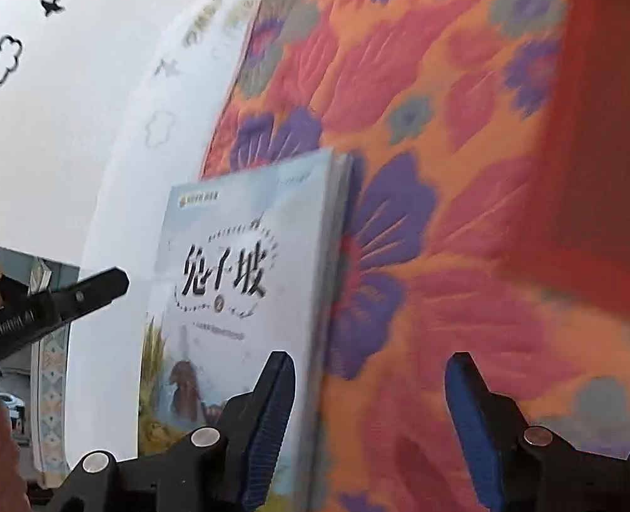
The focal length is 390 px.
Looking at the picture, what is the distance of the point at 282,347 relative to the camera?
0.604 ft

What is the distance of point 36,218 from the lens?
3.663 ft

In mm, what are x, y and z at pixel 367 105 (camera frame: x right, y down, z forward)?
(27, -81, 197)

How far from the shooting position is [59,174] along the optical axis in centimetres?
115.0

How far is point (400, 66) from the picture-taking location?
0.617 ft

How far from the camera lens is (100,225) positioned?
1.645ft

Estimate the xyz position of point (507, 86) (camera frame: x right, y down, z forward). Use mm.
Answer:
(83, -77, 146)

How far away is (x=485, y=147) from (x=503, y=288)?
0.061m

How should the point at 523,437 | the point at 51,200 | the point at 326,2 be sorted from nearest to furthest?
the point at 523,437 < the point at 326,2 < the point at 51,200

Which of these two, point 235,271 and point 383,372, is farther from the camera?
point 235,271

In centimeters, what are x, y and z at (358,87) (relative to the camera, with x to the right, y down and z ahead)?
(2.3, -9.5, 20.3)

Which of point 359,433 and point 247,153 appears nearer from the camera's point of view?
point 359,433

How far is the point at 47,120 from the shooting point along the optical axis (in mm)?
1068

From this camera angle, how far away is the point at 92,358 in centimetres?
41.9

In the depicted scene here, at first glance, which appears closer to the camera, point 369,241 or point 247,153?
point 369,241

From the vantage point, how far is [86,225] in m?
1.256

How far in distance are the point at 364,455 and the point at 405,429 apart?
0.080 feet

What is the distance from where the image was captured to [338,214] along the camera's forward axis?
19.0cm

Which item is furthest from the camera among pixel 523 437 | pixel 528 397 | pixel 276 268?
pixel 276 268

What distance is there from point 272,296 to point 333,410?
0.065 m

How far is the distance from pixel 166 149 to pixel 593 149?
38.4 cm

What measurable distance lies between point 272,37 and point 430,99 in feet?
0.560

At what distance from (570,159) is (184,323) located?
0.239m
